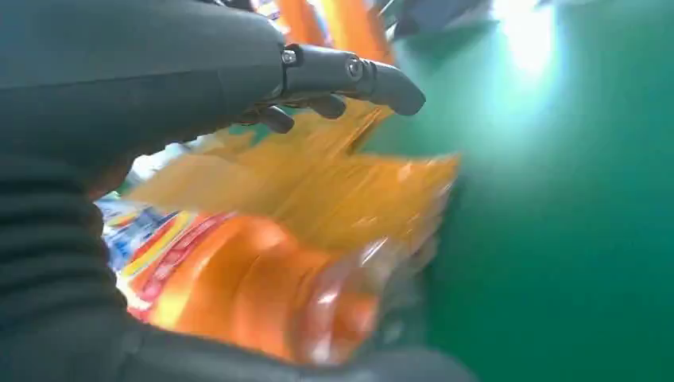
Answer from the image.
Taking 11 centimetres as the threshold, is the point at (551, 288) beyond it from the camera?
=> yes
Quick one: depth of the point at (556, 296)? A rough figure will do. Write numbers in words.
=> fifteen centimetres
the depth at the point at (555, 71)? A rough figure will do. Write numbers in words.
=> twenty-nine centimetres
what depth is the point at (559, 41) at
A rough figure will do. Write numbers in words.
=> thirty-three centimetres
